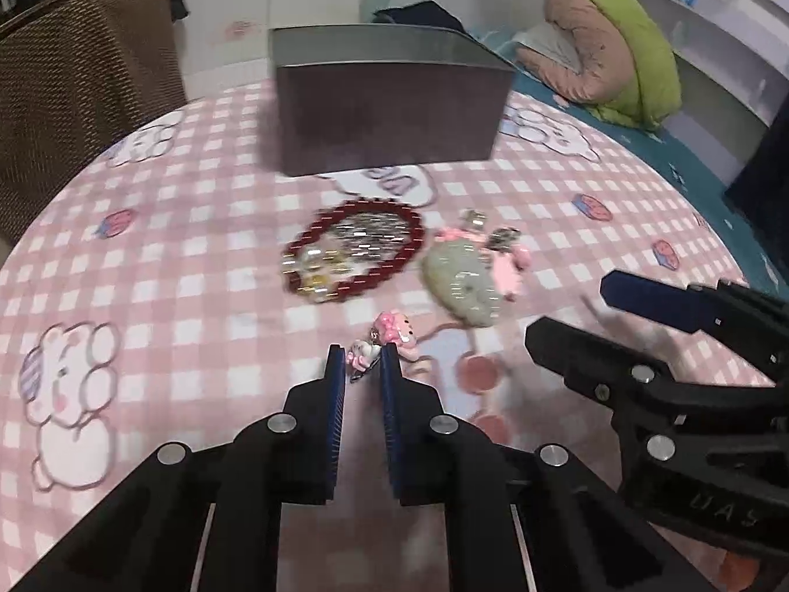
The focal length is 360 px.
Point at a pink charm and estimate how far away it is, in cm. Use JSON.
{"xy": [391, 328], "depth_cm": 13.9}
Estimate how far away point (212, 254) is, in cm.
16.4
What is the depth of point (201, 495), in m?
0.062
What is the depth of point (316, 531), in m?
0.093
